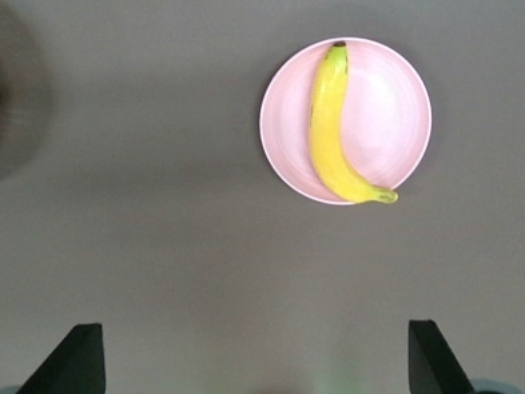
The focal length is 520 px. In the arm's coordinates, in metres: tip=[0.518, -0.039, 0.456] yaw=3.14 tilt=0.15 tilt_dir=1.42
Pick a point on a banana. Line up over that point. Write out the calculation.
Banana: at (334, 124)
Going straight down, the gripper lands at: (285, 94)
Error right in the picture ≈ 0.056 m
Error up in the picture ≈ -0.032 m
Picture right, in the arm's axes = (cos(yaw), sin(yaw)) = (cos(3.14), sin(3.14)) = (-1.000, 0.002)
Picture up, in the arm's axes = (-sin(yaw), cos(yaw)) = (-0.002, -1.000)
Move = error right × picture right + error up × picture up = 0.056 × (-1.000, 0.002) + (-0.032) × (-0.002, -1.000) = (-0.056, 0.032) m
New position = tip + move = (0.518, -0.039) + (-0.056, 0.032) = (0.462, -0.007) m
Length of the move = √((-0.056)² + 0.032²) = 0.064 m
Lined up before moving (within 0.02 m)? 0.064 ≥ 0.02, so no
